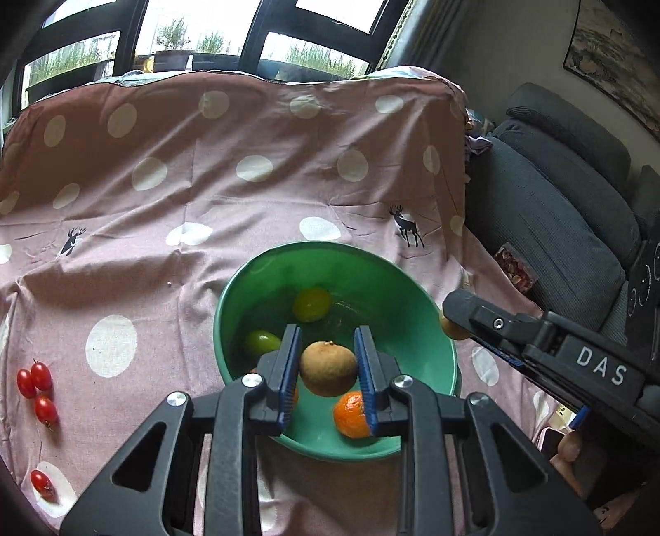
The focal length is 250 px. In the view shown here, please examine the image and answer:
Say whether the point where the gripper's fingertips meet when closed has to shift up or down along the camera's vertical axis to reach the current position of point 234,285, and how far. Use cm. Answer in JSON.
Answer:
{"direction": "up", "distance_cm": 2.3}

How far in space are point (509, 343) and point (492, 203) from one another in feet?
2.040

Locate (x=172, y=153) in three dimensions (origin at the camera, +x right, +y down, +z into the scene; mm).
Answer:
(-281, -205, 349)

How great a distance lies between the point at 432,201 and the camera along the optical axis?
0.506 meters

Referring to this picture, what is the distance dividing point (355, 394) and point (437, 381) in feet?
0.240

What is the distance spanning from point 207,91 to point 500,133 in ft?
3.044

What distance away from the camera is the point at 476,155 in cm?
62.7

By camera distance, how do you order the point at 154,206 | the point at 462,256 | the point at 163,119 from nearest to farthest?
the point at 154,206
the point at 163,119
the point at 462,256

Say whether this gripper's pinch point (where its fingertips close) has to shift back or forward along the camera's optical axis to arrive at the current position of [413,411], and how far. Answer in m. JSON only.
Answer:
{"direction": "back", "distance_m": 0.068}

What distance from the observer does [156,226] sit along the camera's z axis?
0.288m

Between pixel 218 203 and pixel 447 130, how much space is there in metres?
0.523

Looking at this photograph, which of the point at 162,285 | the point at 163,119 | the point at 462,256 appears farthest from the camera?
the point at 462,256

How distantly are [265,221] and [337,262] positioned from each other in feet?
0.520

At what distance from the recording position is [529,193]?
521 millimetres

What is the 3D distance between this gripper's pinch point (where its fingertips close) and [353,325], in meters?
0.154

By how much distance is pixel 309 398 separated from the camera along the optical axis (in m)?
0.209

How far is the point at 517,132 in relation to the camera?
61.2 centimetres

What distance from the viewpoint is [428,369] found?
214 mm

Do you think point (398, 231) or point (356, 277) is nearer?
point (356, 277)

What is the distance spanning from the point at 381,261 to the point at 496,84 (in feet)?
3.715

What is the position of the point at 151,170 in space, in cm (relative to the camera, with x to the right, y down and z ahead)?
(-30.4, -16.8, 32.5)

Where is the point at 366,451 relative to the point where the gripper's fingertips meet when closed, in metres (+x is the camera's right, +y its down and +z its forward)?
(0.029, 0.112, 0.036)

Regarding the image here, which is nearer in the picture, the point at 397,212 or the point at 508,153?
the point at 397,212

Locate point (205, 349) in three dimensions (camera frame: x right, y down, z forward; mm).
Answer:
(-104, 66, 185)

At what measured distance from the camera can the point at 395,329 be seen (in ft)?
0.880

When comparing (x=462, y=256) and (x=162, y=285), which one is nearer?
(x=162, y=285)

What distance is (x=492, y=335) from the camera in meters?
0.098
